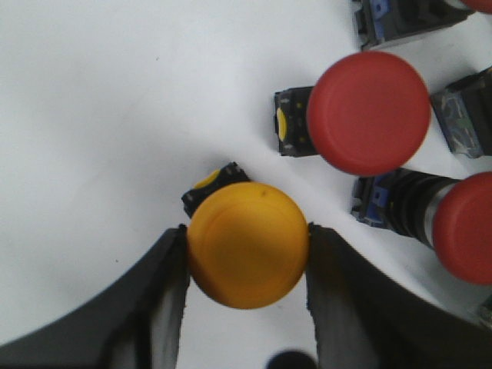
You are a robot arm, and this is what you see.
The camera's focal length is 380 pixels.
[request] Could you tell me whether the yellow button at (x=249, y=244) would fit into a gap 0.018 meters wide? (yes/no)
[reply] no
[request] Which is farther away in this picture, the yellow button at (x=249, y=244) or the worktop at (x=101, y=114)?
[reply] the worktop
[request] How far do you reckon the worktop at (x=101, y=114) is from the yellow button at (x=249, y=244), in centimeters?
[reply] 10.7 centimeters
